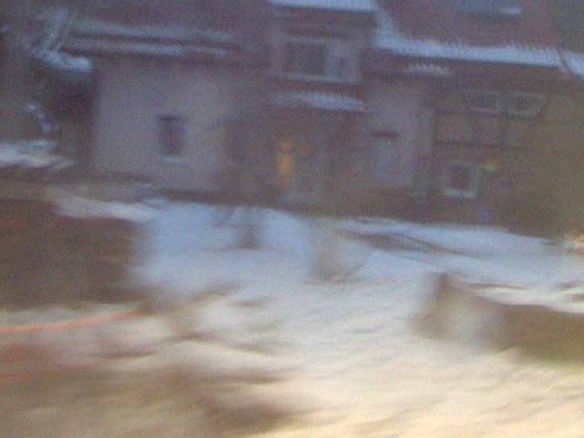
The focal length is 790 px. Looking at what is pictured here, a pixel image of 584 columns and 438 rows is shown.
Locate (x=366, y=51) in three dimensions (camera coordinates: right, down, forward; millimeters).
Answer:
(2164, -4779, 23320)

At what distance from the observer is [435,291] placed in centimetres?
798

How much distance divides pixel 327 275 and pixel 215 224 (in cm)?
551

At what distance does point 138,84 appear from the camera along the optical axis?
75.6 ft

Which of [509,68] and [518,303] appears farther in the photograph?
[509,68]

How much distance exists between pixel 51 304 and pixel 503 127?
59.6ft

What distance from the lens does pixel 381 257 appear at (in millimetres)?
11759

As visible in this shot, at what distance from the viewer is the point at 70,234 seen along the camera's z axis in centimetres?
857

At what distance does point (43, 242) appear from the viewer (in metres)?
7.92

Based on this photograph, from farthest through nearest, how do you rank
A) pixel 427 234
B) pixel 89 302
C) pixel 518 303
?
1. pixel 427 234
2. pixel 89 302
3. pixel 518 303

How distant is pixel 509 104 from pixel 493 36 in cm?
234

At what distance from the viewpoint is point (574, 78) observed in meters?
23.6

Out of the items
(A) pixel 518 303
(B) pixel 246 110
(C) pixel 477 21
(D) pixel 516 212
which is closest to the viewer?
(A) pixel 518 303

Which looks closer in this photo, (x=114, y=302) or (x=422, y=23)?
(x=114, y=302)

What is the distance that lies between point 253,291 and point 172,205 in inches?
420

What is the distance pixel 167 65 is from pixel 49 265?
1571cm

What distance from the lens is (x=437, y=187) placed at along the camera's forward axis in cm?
2354

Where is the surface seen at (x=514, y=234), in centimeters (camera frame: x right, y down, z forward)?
(497, 32, 1812)

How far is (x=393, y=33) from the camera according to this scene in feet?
79.1

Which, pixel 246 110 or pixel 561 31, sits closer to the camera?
pixel 246 110

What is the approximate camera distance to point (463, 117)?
928 inches

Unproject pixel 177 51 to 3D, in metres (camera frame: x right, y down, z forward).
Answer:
(-3.34, -4.68, 22.44)

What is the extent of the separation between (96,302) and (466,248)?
8.55 metres
